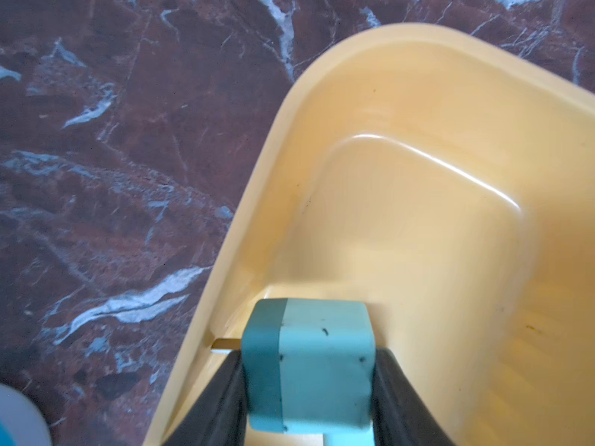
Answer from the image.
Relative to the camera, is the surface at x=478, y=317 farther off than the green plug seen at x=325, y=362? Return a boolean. True
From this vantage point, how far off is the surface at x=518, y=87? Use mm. I'd say 83 mm.
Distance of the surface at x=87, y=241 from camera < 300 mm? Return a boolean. True
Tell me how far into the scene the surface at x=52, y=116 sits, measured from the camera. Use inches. 6.2 in or so.
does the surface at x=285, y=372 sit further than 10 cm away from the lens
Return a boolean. False
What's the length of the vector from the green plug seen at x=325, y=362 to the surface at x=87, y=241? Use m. Straight line: 0.159 m.
